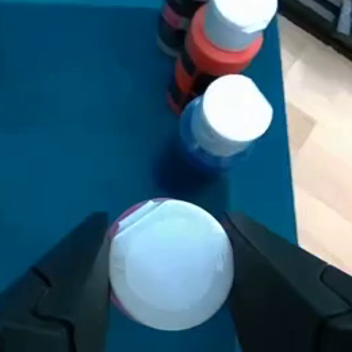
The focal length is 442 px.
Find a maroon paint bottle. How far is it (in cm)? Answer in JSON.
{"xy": [169, 263], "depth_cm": 9.1}
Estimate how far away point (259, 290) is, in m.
0.083
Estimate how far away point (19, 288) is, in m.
0.068
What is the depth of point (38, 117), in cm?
26.6
